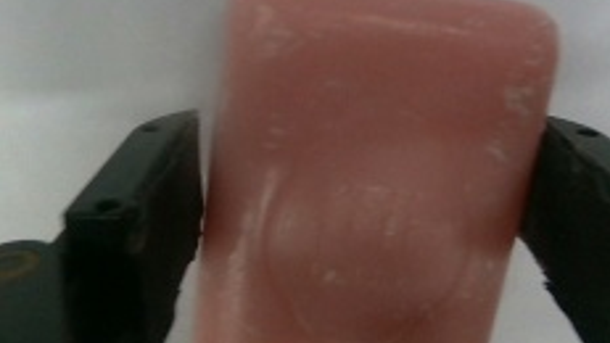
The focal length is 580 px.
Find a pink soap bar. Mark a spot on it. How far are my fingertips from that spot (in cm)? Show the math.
Where the fingertips would meet: pixel (348, 162), depth ≈ 11.2 cm
Pink soap bar: pixel (386, 83), depth ≈ 7.7 cm
Ahead = object depth - fingertip depth = 7.7 - 11.2 = -3.5 cm
Right of the fingertips ≈ 0.2 cm
Down from the fingertips ≈ -1.3 cm
Distance = sqrt(ahead^2 + right^2 + down^2) = sqrt((-3.5)^2 + 0.2^2 + (-1.3)^2) = 3.7 cm
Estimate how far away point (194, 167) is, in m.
0.089
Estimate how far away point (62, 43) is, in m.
0.110
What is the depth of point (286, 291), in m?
0.082
